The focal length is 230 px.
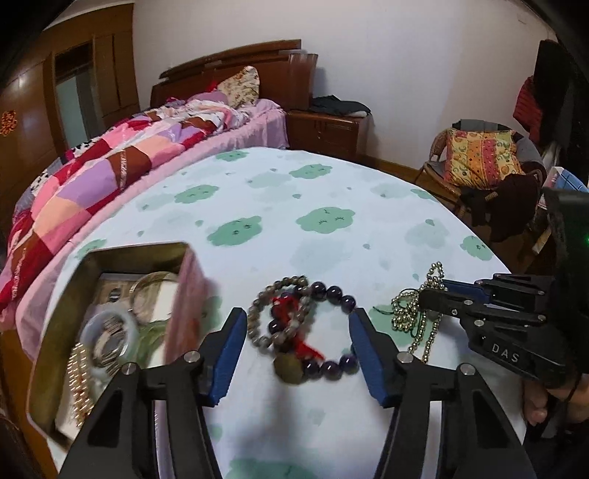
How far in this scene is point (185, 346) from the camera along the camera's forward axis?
0.14 m

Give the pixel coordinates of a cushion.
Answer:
(482, 155)

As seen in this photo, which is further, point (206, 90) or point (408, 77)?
point (206, 90)

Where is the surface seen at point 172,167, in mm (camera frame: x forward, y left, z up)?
(814, 533, 368)

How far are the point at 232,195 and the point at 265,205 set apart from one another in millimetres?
58

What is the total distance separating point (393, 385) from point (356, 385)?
9.1 centimetres

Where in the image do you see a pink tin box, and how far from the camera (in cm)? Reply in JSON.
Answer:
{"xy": [110, 313], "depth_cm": 15.6}

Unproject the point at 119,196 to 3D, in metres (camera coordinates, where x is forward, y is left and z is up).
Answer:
(0.638, 0.670, 0.217)

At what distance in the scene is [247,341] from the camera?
16.5 cm

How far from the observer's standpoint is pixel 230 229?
0.26 metres

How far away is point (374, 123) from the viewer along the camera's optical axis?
4.951 feet

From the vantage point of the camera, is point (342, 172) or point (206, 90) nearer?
point (342, 172)

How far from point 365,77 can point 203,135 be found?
4.127 feet

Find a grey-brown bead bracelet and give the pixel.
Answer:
(258, 313)

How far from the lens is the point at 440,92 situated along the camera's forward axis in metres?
1.09

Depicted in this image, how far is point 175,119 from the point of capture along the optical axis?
3.301 ft

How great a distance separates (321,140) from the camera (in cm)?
141.5

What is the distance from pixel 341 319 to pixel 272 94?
178.0cm

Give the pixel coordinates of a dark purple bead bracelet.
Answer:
(333, 295)

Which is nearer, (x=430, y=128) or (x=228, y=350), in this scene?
(x=228, y=350)

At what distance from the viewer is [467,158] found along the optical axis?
75.2 centimetres
